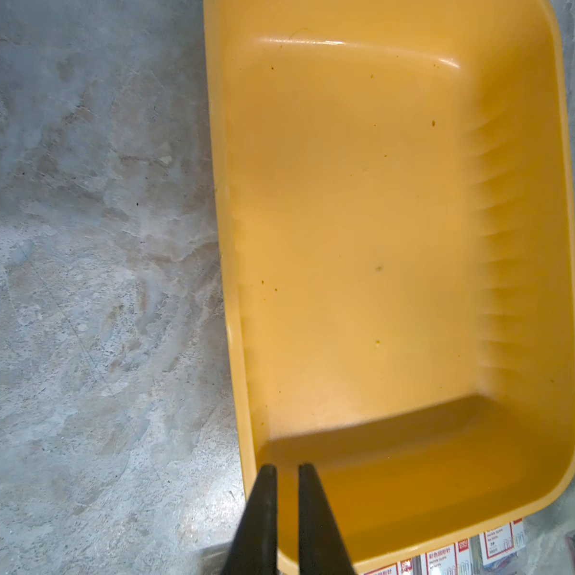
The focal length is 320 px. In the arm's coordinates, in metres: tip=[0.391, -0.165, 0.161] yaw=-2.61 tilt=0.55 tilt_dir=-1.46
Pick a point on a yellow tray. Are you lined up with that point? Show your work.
Yellow tray: pixel (389, 112)
Where the gripper would land: (248, 397)
Gap right in the image ≈ 0.125 m
Gap up in the image ≈ 0.197 m
Image right, in the arm's axes = (cos(yaw), sin(yaw)) = (cos(-2.61), sin(-2.61)) = (-0.862, -0.507)
Image up, in the arm's axes = (-sin(yaw), cos(yaw)) = (0.507, -0.862)
Move = gap right × image right + gap up × image up = 0.125 × (-0.862, -0.507) + 0.197 × (0.507, -0.862) = (-0.008, -0.233) m
Goal = tip + move = (0.391, -0.165) + (-0.008, -0.233) = (0.383, -0.398) m
Length of the move = √((-0.008)² + (-0.233)²) = 0.233 m
Lined up (within 0.02 m)? 0.233 ≥ 0.02, so no
